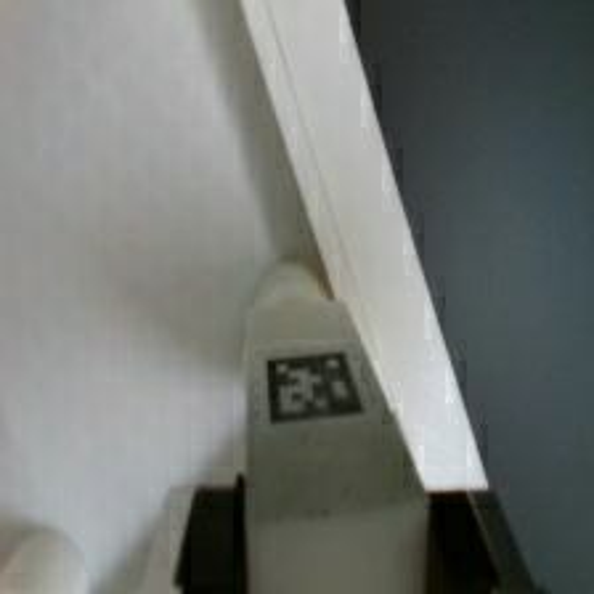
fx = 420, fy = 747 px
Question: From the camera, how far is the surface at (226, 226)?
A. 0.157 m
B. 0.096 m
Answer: A

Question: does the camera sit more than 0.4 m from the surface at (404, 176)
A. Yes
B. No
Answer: B

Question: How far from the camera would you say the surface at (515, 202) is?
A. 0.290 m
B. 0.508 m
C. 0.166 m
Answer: C

